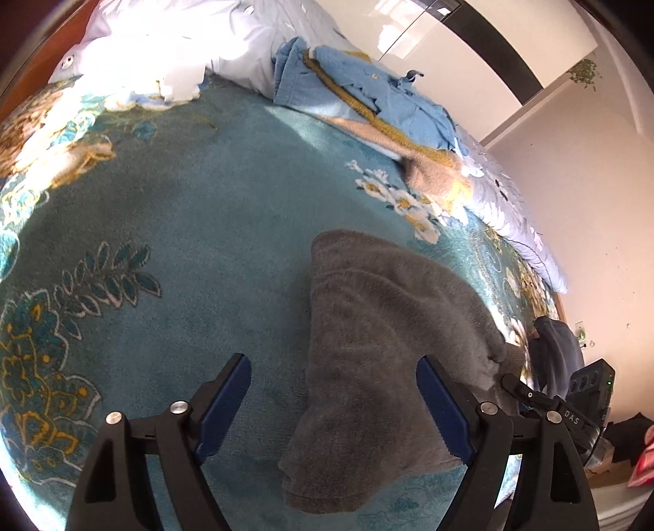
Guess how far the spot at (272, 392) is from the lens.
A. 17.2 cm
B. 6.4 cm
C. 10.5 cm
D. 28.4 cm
A
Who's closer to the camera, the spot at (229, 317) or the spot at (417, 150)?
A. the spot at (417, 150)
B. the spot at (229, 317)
B
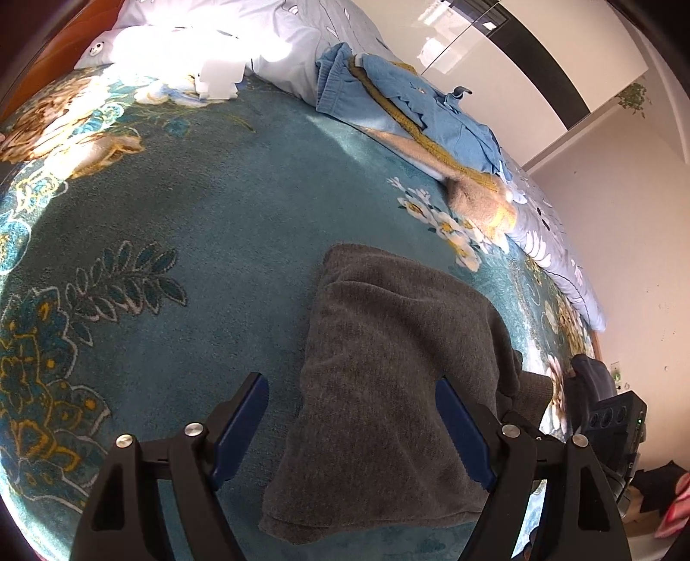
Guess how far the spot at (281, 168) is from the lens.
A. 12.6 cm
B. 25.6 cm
B
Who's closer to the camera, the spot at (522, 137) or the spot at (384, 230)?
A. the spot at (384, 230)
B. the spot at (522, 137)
A
